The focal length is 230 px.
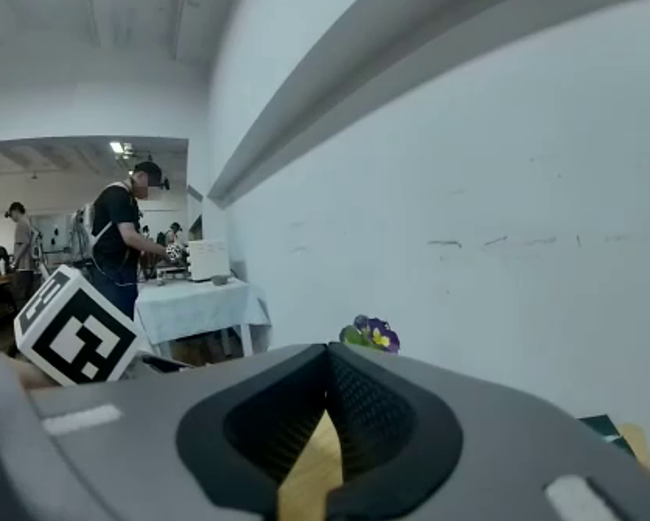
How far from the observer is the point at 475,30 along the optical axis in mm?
259

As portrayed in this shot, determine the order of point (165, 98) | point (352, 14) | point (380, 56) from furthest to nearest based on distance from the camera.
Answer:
point (165, 98)
point (380, 56)
point (352, 14)

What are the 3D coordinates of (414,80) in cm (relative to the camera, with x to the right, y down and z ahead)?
(19.4, -38.2, 39.5)

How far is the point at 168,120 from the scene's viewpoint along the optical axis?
1.850m

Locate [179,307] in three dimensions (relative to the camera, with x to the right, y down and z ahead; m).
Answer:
(-0.717, 0.246, 1.064)

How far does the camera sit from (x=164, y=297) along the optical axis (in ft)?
3.424

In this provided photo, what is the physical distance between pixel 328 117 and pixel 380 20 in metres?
0.341

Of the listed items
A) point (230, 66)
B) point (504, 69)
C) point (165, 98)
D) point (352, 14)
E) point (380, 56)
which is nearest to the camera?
point (504, 69)

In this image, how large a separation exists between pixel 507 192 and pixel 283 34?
755mm

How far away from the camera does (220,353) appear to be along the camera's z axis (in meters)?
1.927

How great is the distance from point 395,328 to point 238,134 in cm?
103.4

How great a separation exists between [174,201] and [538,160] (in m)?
7.185

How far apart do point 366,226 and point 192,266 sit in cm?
117.8

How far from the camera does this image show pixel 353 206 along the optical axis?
62.9cm

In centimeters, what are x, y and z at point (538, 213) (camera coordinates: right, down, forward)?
(32.9, -6.1, 28.0)

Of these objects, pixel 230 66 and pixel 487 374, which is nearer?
pixel 487 374

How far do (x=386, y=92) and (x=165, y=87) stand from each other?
8.598 feet

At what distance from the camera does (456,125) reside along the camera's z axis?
1.165ft

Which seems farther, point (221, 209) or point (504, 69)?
point (221, 209)

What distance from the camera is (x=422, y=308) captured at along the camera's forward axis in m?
0.496

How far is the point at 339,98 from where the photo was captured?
23.51 inches

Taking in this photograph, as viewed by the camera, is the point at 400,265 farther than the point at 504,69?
Yes

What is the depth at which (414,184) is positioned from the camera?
1.510 feet
